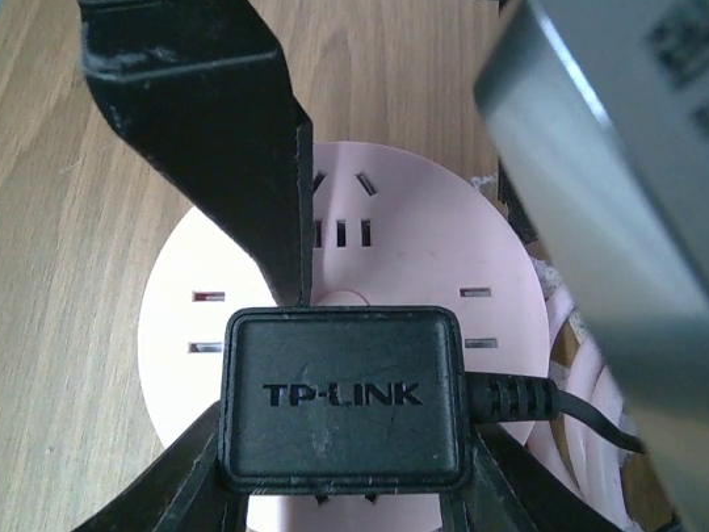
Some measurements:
Query: Range to the surface at (175, 422)? Roughly is fine. Reply in plain English.
Result: It's 12 cm away.
Query: Could you estimate how far the surface at (64, 431) is from the camera? Roughly is fine. Reply in plain English.
Result: About 14 cm from the camera.
Query: What's the range from the camera to the surface at (464, 1)? Roughly is fine. Reply in plain English.
Result: Approximately 19 cm.
Query: Give the depth of the surface at (187, 271) relative to the camera. Roughly is fine. Reply in plain English.
Result: Somewhere near 13 cm.
Query: Find the distance between the surface at (29, 252) and the camera. Roughly is fine. Reply in plain English.
Result: Close to 16 cm.
Query: So how far away from us is the surface at (482, 485) in this picture? Roughly is fine. Reply in plain English.
Result: 7 cm.
Query: quick q: the surface at (369, 439) under 10 cm from the cam? Answer yes or no.
Result: yes
